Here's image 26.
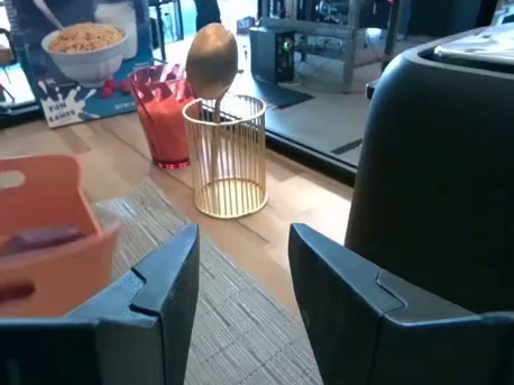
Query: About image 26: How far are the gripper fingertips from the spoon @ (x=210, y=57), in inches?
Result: Distance from the claw tips to the spoon @ (x=210, y=57) is estimated at 8.6 in.
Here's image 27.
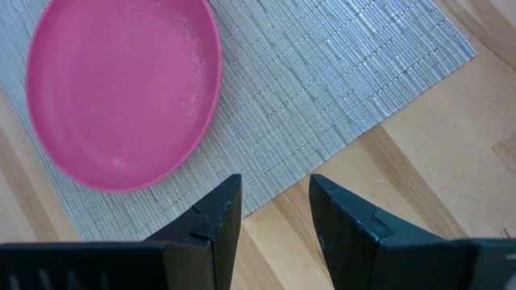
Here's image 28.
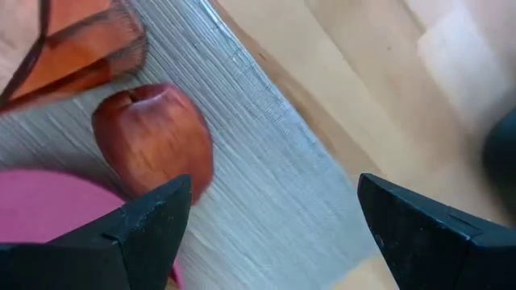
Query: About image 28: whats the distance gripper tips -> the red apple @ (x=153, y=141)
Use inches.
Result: The red apple @ (x=153, y=141) is located 2.8 in from the end effector's fingertips.
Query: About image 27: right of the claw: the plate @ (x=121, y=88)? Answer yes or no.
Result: No
